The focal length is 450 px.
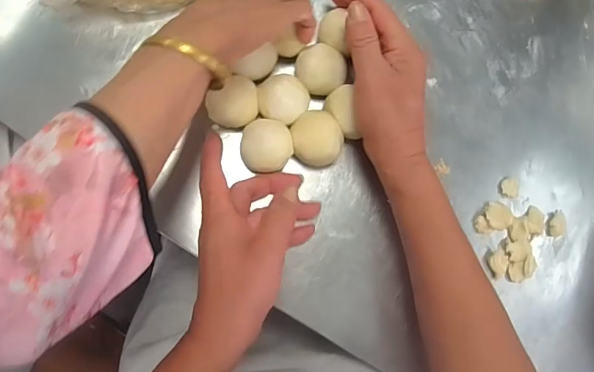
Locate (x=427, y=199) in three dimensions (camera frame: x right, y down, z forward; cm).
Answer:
(10.1, 0.9, 33.8)

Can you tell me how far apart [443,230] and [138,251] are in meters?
0.223

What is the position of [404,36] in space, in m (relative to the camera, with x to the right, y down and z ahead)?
(0.088, -0.120, 0.342)

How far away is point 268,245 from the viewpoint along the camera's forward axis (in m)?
0.302

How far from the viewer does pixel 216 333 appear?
288 millimetres

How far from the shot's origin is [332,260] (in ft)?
1.303

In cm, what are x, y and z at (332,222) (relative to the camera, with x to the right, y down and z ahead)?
(3.2, 3.2, 40.3)

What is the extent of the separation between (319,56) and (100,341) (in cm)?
42.6

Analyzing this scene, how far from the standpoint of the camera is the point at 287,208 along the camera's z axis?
32.1cm

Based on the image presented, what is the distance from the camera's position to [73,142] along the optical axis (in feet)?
0.619

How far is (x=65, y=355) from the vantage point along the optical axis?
495mm

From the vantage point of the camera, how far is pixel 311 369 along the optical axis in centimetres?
48.6

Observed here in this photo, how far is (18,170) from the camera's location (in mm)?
175

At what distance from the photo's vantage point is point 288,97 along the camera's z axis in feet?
1.216
